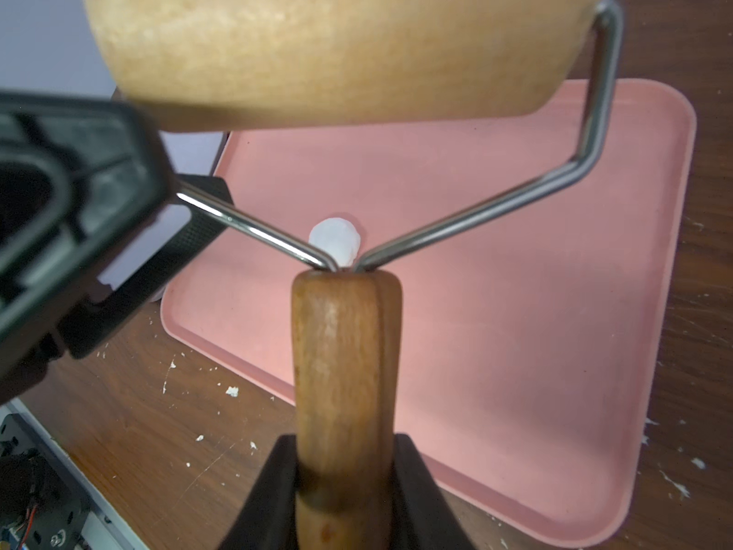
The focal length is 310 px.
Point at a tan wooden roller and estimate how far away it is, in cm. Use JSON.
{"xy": [224, 63], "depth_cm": 5.9}
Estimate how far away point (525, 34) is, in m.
0.05
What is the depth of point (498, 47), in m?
0.06
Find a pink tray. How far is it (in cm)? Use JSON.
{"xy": [533, 299], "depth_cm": 21.1}
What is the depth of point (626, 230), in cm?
20.2
